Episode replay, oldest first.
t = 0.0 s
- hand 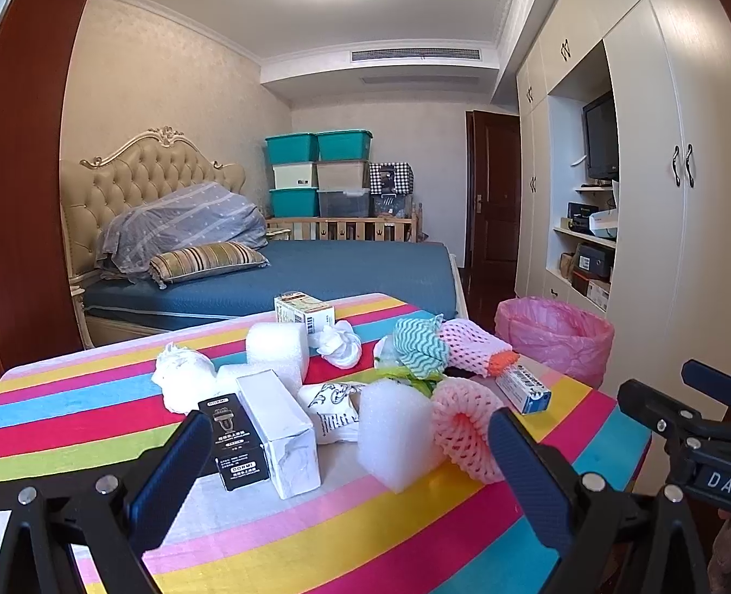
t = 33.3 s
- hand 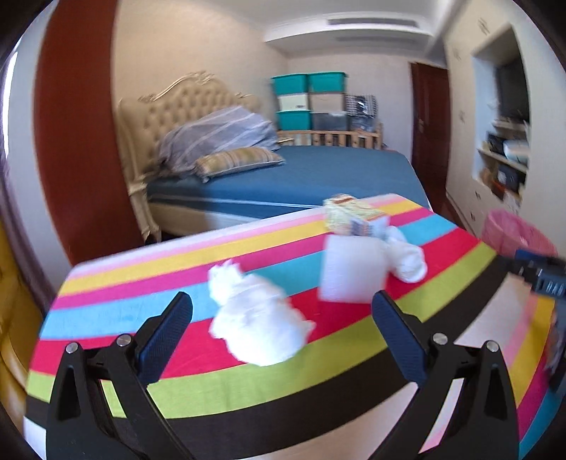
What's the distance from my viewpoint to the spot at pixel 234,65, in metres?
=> 2.240 m
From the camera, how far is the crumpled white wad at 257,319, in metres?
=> 0.155 m
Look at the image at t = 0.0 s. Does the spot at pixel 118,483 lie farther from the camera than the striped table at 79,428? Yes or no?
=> no
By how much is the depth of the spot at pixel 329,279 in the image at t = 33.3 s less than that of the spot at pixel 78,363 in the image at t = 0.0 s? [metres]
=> 0.167 m
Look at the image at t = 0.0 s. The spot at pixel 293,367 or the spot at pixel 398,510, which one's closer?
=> the spot at pixel 398,510
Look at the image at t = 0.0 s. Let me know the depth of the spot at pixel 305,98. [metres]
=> 4.053 m
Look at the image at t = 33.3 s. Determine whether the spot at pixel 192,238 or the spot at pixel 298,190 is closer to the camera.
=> the spot at pixel 192,238
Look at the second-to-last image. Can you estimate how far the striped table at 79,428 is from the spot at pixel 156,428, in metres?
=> 0.107 m
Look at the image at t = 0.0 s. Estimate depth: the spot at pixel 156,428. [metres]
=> 0.275 m
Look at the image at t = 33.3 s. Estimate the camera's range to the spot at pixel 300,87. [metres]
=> 2.872 m
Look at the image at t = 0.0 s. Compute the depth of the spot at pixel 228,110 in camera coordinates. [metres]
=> 2.829 m
